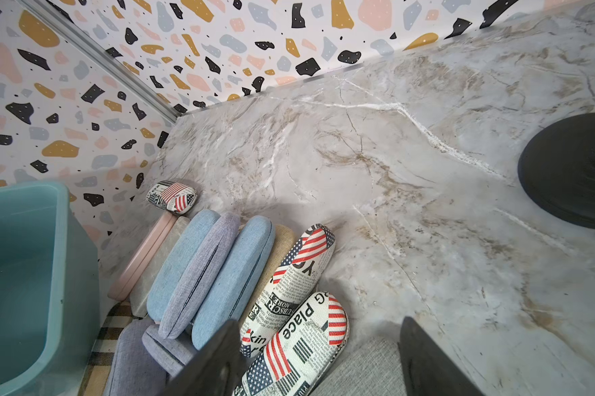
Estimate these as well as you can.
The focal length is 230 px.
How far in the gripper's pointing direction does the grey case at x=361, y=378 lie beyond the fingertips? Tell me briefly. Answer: Roughly 0.054 metres ahead of the tips.
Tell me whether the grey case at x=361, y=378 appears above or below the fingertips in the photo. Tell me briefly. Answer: In the photo, the grey case at x=361, y=378 is below the fingertips.
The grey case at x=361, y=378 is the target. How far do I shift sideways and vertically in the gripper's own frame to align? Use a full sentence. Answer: The gripper should go 0.037 metres to the right and 0.137 metres down.
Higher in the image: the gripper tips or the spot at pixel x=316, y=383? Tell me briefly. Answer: In the image, the gripper tips appear higher than the spot at pixel x=316, y=383.
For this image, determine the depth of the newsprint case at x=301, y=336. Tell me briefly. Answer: Its depth is about 0.235 metres.
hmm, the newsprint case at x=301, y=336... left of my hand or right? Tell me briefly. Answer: Left, I think.
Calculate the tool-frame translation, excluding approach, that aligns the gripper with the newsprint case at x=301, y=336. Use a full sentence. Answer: The gripper should go 0.020 metres to the left and 0.135 metres down.
